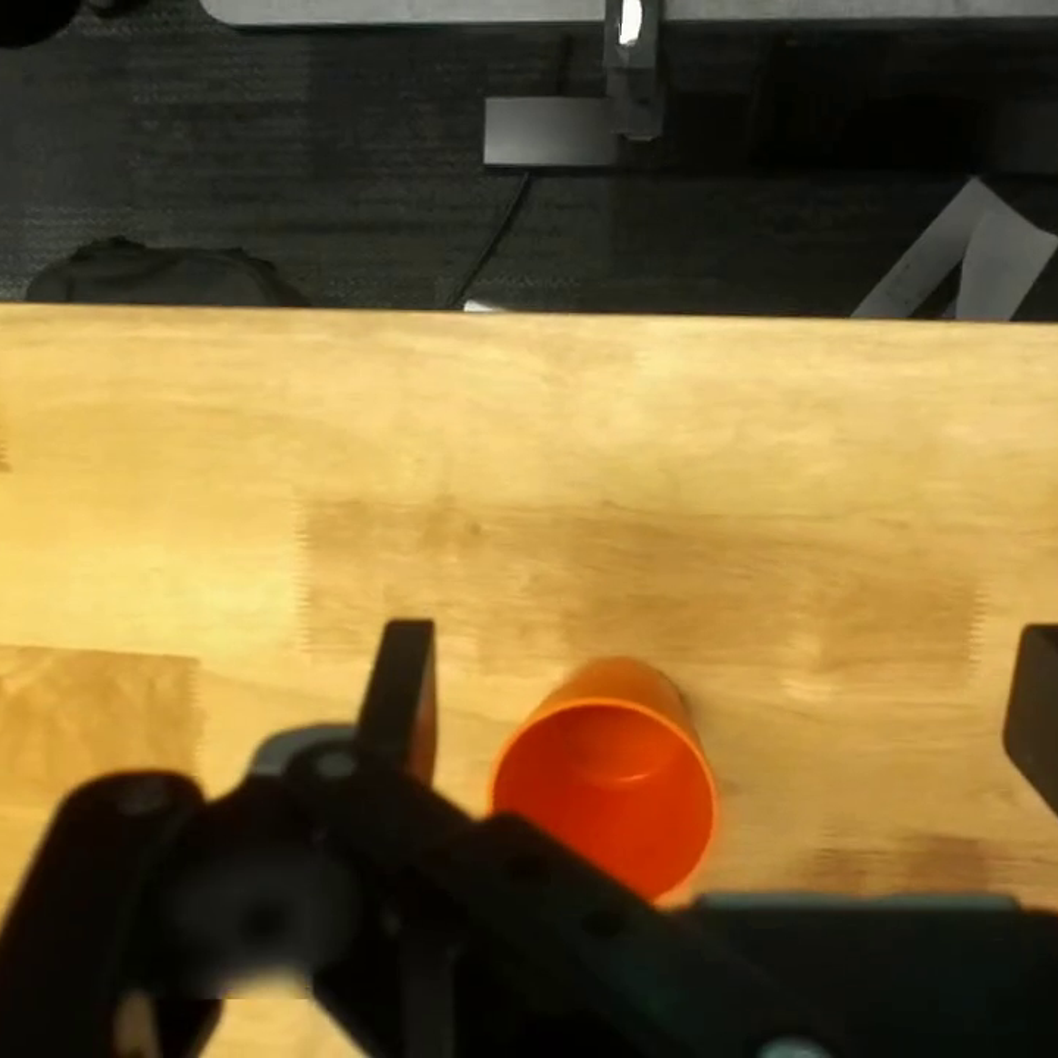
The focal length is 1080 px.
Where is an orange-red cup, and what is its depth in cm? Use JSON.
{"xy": [619, 781], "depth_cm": 43.7}
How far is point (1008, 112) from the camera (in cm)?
103.6
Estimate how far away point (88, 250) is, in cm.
103.9
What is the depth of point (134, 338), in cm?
44.7
